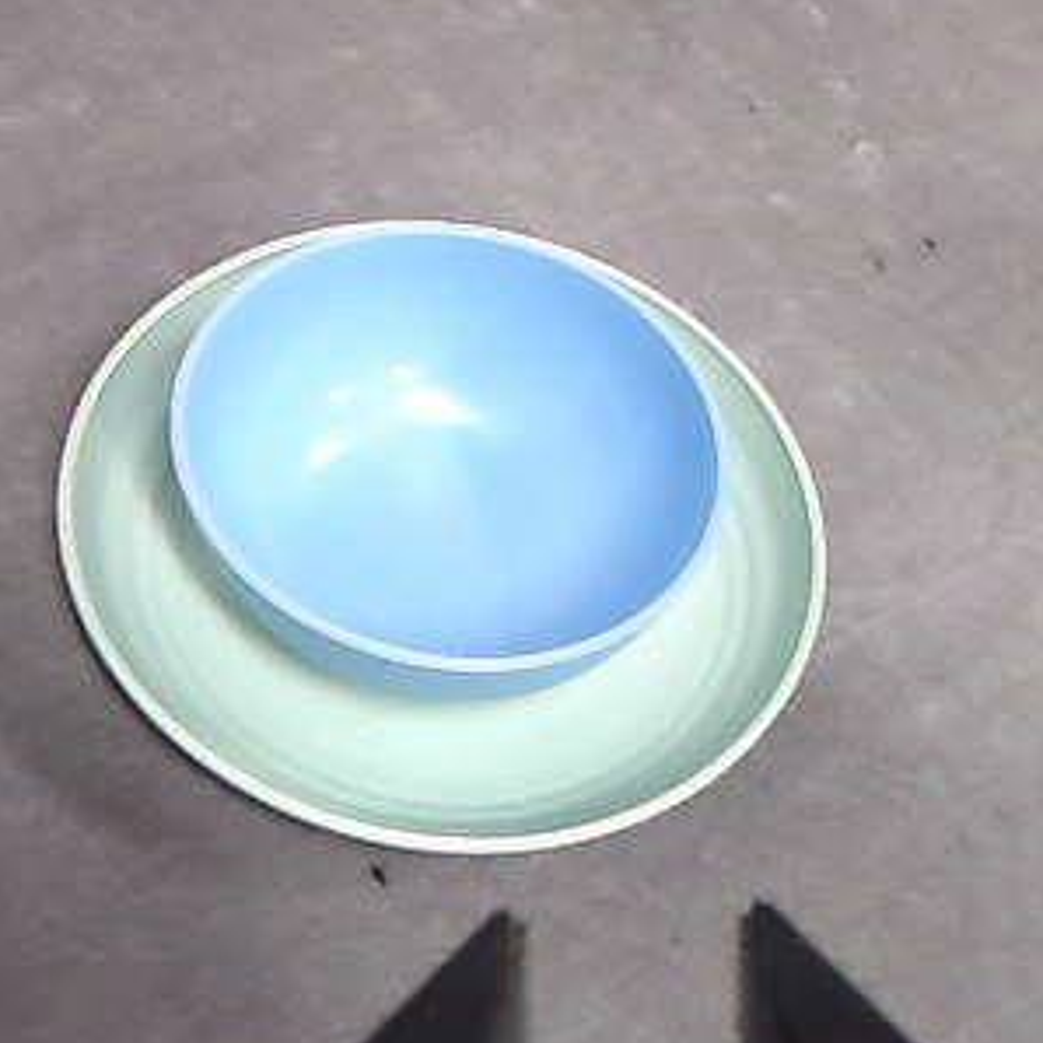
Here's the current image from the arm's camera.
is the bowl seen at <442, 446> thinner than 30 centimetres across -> Yes
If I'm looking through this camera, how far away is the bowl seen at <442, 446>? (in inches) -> 17.6 inches
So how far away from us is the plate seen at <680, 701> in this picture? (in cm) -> 41.2 centimetres
